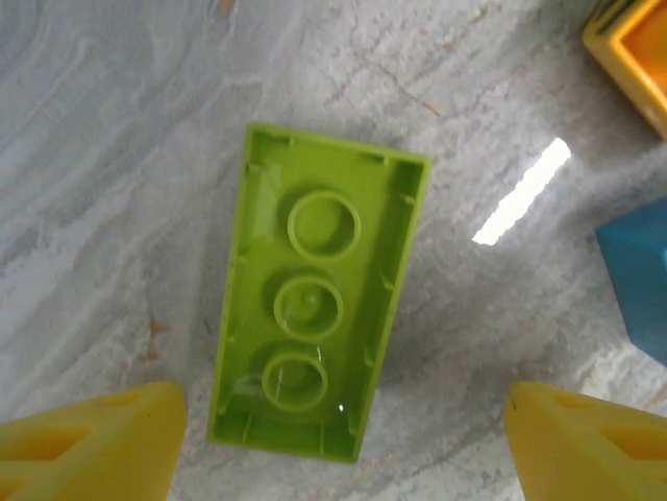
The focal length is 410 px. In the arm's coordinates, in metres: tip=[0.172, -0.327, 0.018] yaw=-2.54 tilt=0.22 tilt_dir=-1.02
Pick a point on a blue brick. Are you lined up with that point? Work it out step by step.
Blue brick: at (638, 282)
Spot straight below the gripper: (344, 405)
Gap right in the picture ≈ 0.058 m
Gap up in the picture ≈ 0.030 m
Picture right, in the arm's axes = (cos(yaw), sin(yaw)) = (cos(-2.54), sin(-2.54)) = (-0.824, -0.566)
Picture up, in the arm's axes = (-sin(yaw), cos(yaw)) = (0.566, -0.824)
Move = gap right · picture right + gap up · picture up = 0.058 · (-0.824, -0.566) + 0.030 · (0.566, -0.824) = (-0.031, -0.058) m
Target = tip + move = (0.172, -0.327) + (-0.031, -0.058) = (0.141, -0.385) m
Length of the move = √((-0.031)² + (-0.058)²) = 0.066 m
Lined up (within 0.02 m)? 0.066 ≥ 0.02, so no
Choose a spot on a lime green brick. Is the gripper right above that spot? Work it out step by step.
Lime green brick: at (318, 313)
Spot straight below the gripper: (344, 405)
Gap right in the picture ≈ -0.005 m
Gap up in the picture ≈ 0.024 m
Picture right, in the arm's axes = (cos(yaw), sin(yaw)) = (cos(-2.54), sin(-2.54)) = (-0.824, -0.566)
Picture up, in the arm's axes = (-sin(yaw), cos(yaw)) = (0.566, -0.824)
Move = gap right · picture right + gap up · picture up = -0.005 · (-0.824, -0.566) + 0.024 · (0.566, -0.824) = (0.018, -0.017) m
Target = tip + move = (0.172, -0.327) + (0.018, -0.017) = (0.190, -0.344) m
Length of the move = √(0.018² + (-0.017)²) = 0.025 m
Lined up (within 0.02 m)? 0.025 ≥ 0.02, so no
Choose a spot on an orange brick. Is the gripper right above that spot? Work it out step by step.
Orange brick: at (636, 52)
Spot straight below the gripper: (344, 405)
Gap right in the picture ≈ 0.047 m
Gap up in the picture ≈ 0.071 m
Picture right, in the arm's axes = (cos(yaw), sin(yaw)) = (cos(-2.54), sin(-2.54)) = (-0.824, -0.566)
Picture up, in the arm's axes = (-sin(yaw), cos(yaw)) = (0.566, -0.824)
Move = gap right · picture right + gap up · picture up = 0.047 · (-0.824, -0.566) + 0.071 · (0.566, -0.824) = (0.001, -0.085) m
Target = tip + move = (0.172, -0.327) + (0.001, -0.085) = (0.173, -0.412) m
Length of the move = √(0.001² + (-0.085)²) = 0.085 m
Lined up (within 0.02 m)? 0.085 ≥ 0.02, so no
